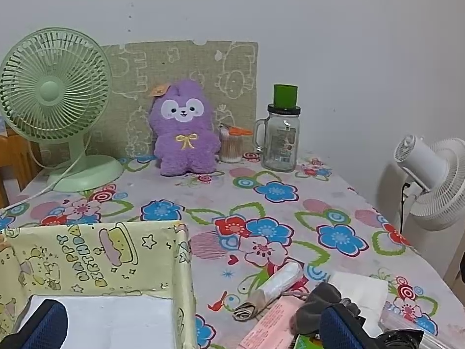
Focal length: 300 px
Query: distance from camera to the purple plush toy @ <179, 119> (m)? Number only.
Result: 0.621
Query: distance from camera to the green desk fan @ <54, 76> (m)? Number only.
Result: 0.440
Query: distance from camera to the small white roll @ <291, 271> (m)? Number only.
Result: 0.329
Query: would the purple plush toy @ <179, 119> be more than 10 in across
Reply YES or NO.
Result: NO
